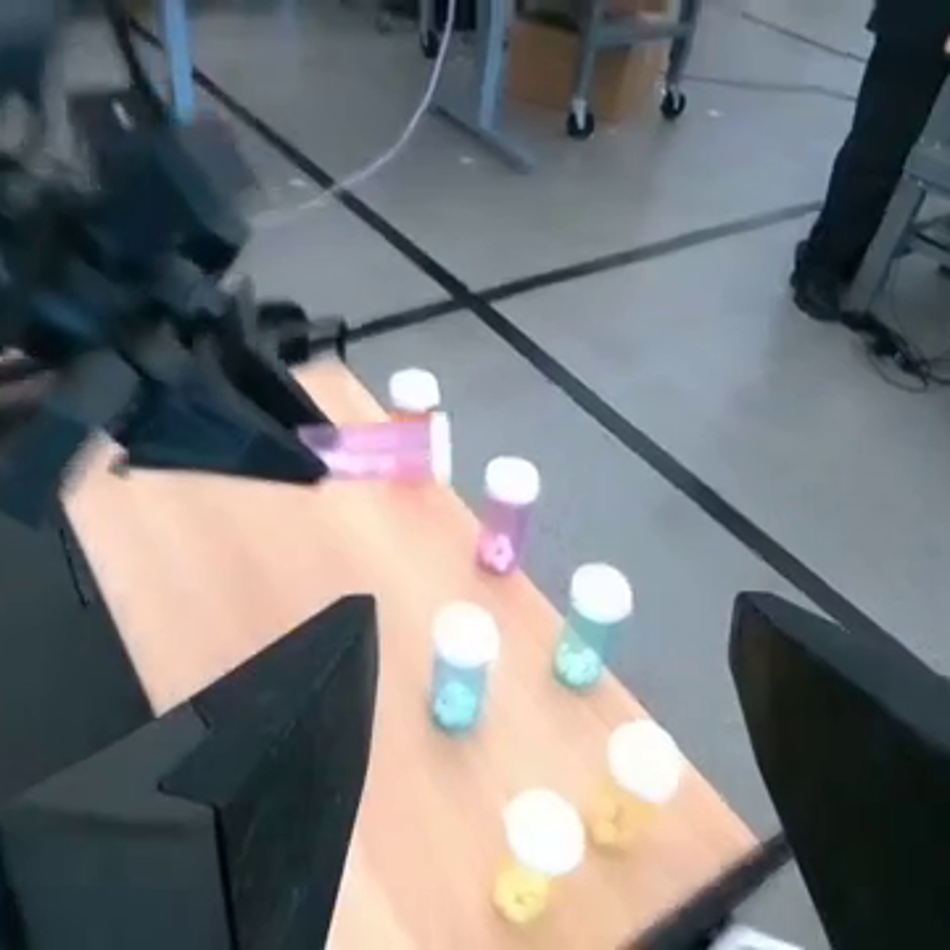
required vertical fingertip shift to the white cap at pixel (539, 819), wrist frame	down 16.3 cm
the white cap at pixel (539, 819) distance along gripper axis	14.5 cm
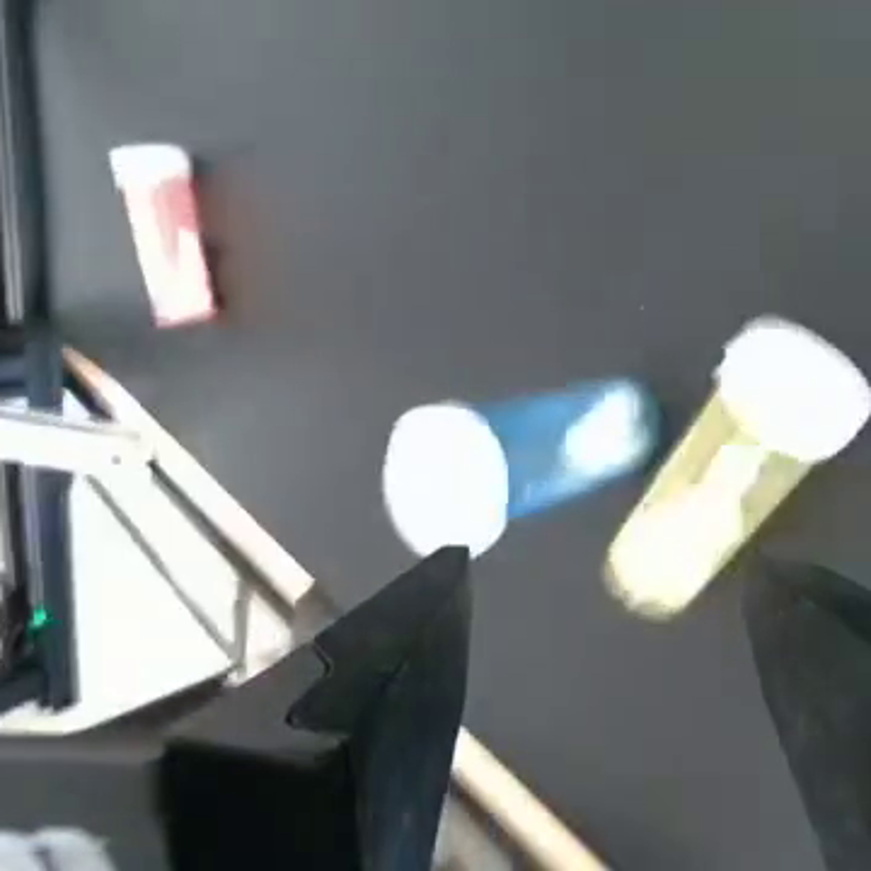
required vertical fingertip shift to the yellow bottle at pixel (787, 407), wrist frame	up 1.0 cm
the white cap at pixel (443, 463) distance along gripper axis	4.3 cm
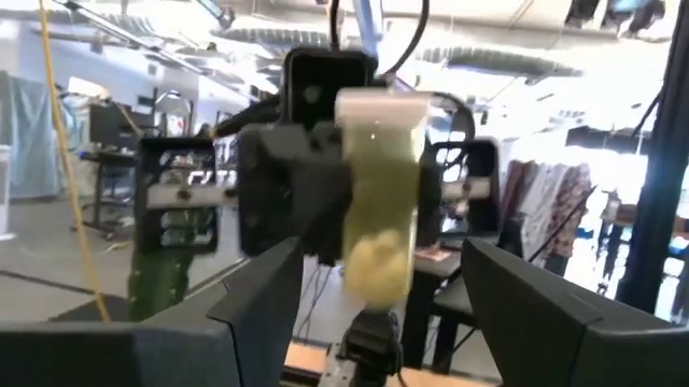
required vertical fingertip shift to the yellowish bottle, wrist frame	up 4.3 cm
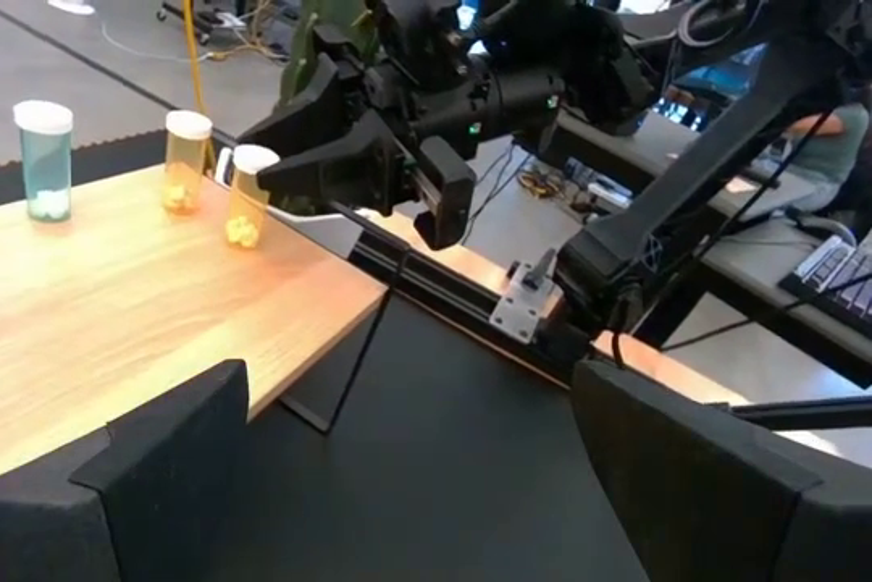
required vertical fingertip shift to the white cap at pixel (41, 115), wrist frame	up 5.2 cm
